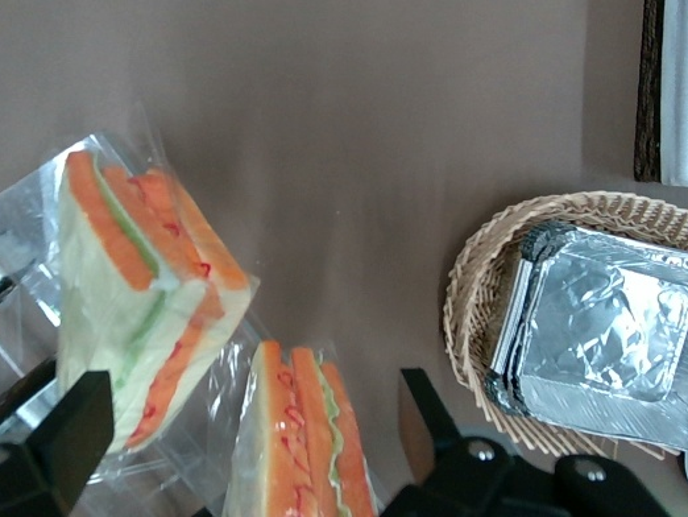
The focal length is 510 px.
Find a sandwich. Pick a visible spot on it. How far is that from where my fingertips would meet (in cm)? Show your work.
Where the fingertips would meet: at (260, 375), depth: about 15.5 cm
Sandwich: at (156, 293), depth: about 15.6 cm
Ahead = object depth - fingertip depth = 15.6 - 15.5 = 0.1 cm
Right of the fingertips: about -3.2 cm
Down from the fingertips: about -2.5 cm
Total distance = sqrt(ahead^2 + right^2 + down^2) = sqrt(0.1^2 + (-3.2)^2 + (-2.5)^2) = 4.1 cm
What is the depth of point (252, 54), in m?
0.41
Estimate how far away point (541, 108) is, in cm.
46.4
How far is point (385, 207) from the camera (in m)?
0.44
